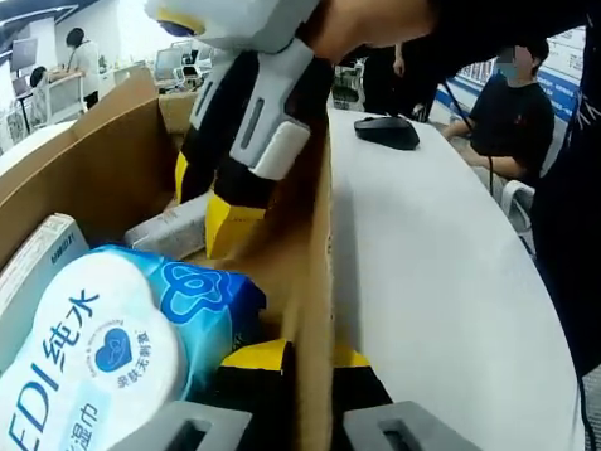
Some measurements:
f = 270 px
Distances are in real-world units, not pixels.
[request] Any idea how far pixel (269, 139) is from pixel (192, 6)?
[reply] 7.3 cm.
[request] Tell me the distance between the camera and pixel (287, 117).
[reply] 11.4 cm.
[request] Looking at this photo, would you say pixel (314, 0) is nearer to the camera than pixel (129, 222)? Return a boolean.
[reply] True
